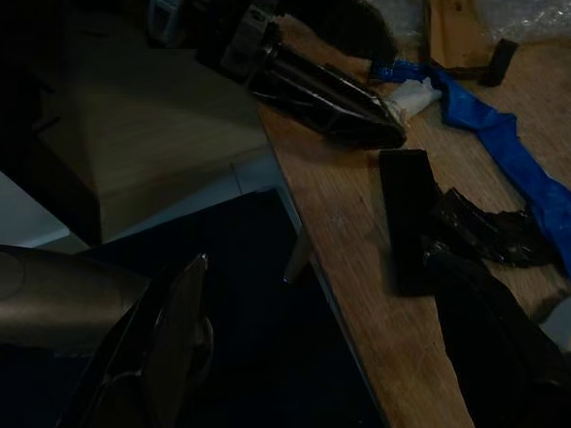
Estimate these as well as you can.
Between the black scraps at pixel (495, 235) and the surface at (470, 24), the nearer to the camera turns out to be the black scraps at pixel (495, 235).
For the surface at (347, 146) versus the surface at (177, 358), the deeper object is the surface at (347, 146).
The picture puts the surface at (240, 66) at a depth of 17.7 centimetres.
